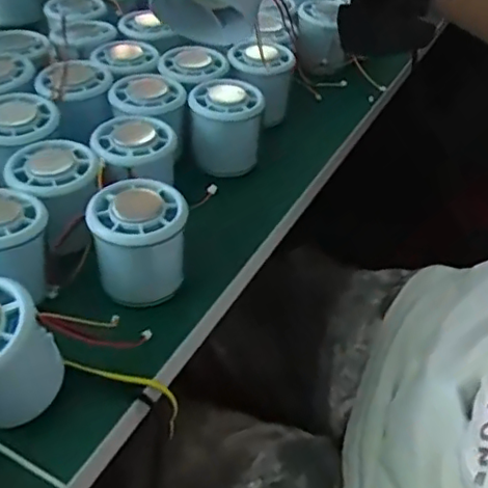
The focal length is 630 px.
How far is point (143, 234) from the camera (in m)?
0.35
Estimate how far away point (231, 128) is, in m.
0.46
